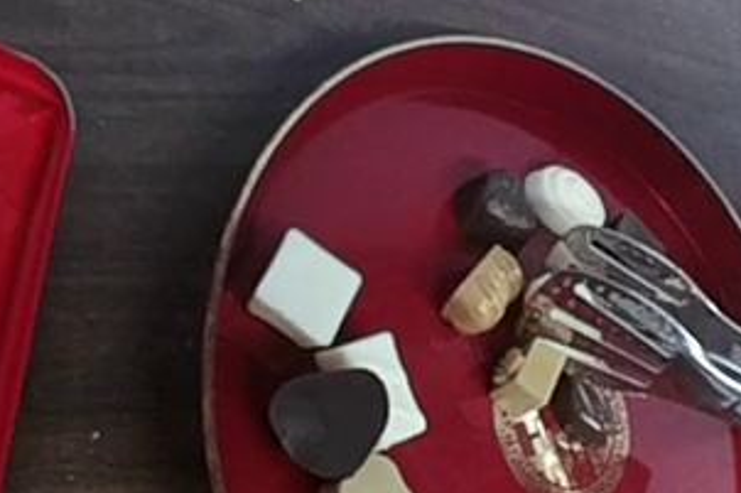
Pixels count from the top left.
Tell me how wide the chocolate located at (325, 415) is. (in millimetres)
32
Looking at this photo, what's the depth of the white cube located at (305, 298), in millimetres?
242
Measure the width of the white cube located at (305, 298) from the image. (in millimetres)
28
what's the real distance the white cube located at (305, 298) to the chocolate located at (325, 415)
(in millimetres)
36
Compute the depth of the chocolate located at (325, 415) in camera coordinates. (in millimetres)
227
